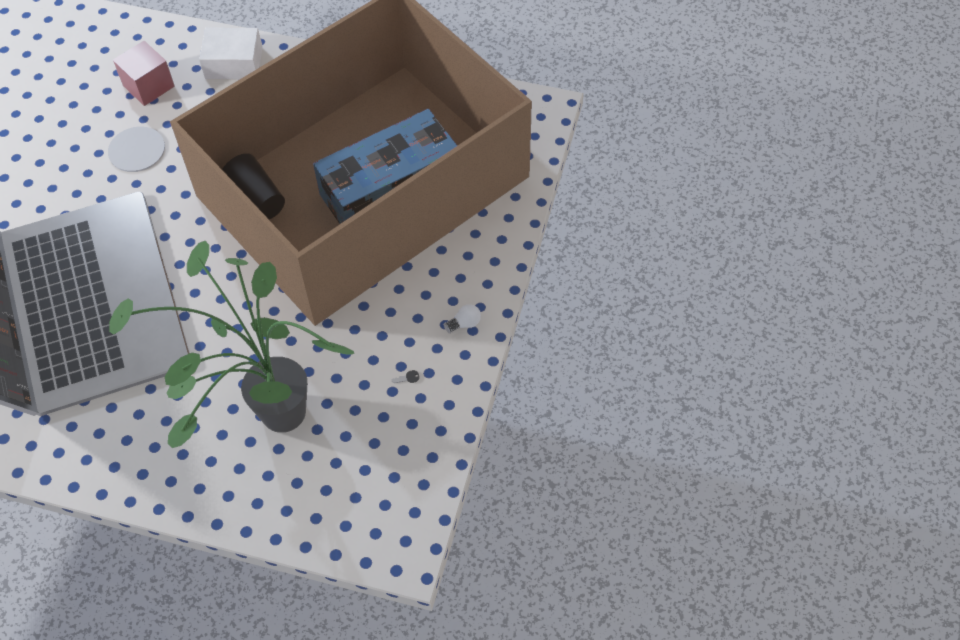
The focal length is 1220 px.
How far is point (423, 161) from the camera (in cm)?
175.7
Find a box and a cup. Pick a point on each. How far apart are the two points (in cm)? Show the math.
Box: at (379, 163), depth ≈ 175.7 cm
Cup: at (255, 184), depth ≈ 176.1 cm
Offset in the image plane ≈ 18.1 cm
Depth offset = 176.1 − 175.7 = 0.4 cm
Total distance = √(offset in the image plane² + depth offset²) = √(18.1² + 0.4²) = 18.1 cm
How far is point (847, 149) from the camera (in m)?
2.676
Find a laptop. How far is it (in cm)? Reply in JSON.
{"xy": [77, 303], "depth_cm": 172.0}
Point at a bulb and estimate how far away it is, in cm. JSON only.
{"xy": [464, 318], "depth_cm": 168.2}
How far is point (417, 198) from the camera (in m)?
1.664
